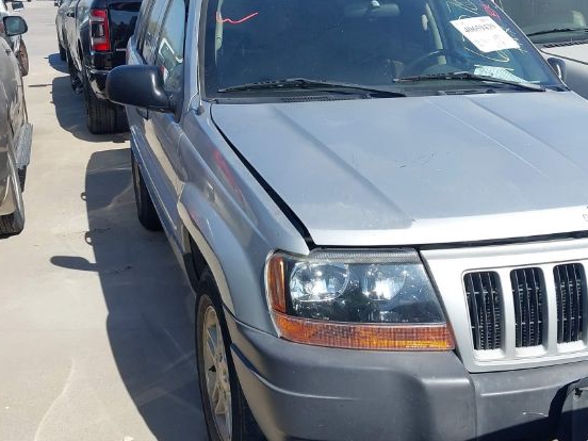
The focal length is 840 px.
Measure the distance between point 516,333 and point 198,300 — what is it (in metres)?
1.29

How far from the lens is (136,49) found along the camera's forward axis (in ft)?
18.6

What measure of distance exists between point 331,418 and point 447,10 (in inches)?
99.9

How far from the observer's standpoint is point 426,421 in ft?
7.60

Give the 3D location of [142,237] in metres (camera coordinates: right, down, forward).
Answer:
(-1.06, 0.12, 5.96)

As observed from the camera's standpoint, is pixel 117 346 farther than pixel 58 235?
No

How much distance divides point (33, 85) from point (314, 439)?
12.6 m

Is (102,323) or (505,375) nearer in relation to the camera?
(505,375)

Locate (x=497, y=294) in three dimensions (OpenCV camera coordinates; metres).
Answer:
(0.58, 0.21, 2.36)

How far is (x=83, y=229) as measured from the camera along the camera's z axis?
6.19m

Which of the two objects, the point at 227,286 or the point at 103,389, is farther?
the point at 103,389

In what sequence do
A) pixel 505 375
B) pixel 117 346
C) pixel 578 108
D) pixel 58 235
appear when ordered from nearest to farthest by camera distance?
pixel 505 375
pixel 578 108
pixel 117 346
pixel 58 235

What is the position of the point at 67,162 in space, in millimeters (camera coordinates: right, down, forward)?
(-2182, -560, 8317)

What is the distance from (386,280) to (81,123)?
8.62m

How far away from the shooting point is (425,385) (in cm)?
229

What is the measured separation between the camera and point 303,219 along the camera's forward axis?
96.3 inches

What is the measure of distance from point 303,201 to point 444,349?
2.00 ft

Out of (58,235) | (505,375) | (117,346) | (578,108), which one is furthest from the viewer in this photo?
(58,235)

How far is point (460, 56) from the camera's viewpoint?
157 inches

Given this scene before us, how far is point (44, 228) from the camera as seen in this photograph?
20.5ft

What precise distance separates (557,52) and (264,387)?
402 cm

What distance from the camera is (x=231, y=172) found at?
2.87 metres

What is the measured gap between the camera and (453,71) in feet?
12.7
